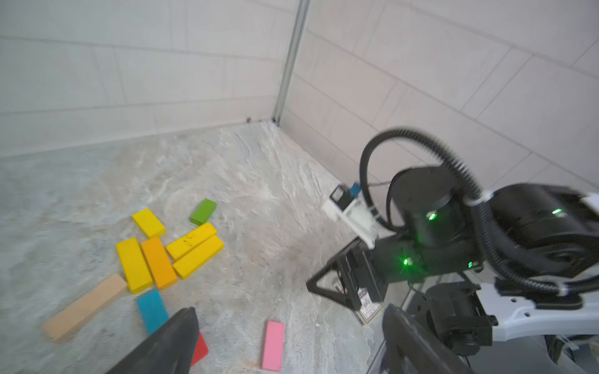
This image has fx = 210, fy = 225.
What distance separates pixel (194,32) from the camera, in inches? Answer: 19.9 inches
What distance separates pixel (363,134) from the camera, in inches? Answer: 26.3 inches
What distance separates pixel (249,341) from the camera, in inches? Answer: 12.6 inches
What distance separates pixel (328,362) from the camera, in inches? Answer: 13.1 inches
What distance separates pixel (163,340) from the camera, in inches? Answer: 2.8 inches
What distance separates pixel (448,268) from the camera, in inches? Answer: 9.1 inches
